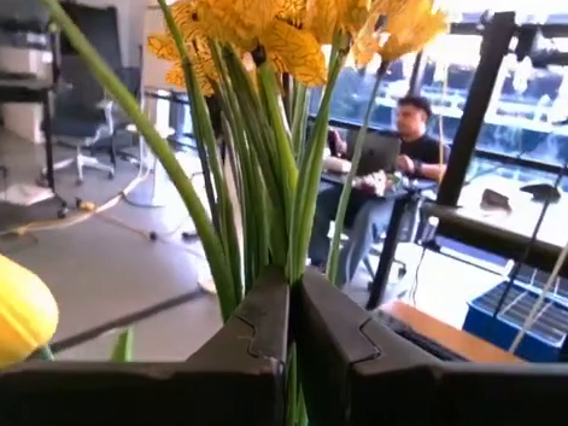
camera distance: the surface at (5, 73) less than the surface at (300, 320)? True or false? Answer: False.
Give me the range from the camera to the surface at (142, 270). No need to be exact. Answer: 2.6 m.
How far is the surface at (121, 227) from me, looking through this camera? No need to be exact. Answer: 3.2 m.
The surface at (168, 264): how much farther than the surface at (285, 226)? No need to be exact. Answer: 2.6 m.
How far into the scene is the surface at (72, 251), counting from the camera? No need to be exact. Answer: 2.6 m.
What's the straight distance from the surface at (168, 264) over to the surface at (121, 227)? No need to be exact. Answer: 0.8 m.
